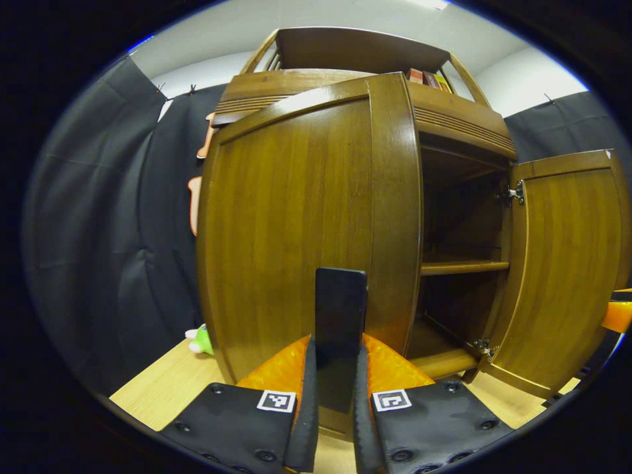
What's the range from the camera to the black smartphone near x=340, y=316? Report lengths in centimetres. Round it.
11 centimetres
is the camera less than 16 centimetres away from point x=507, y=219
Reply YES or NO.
NO
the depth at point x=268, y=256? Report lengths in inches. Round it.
8 inches
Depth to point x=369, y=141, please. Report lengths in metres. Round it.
0.15 metres
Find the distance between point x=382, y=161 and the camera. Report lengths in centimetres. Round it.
14 centimetres
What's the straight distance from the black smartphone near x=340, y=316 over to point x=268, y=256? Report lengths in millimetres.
116 millimetres
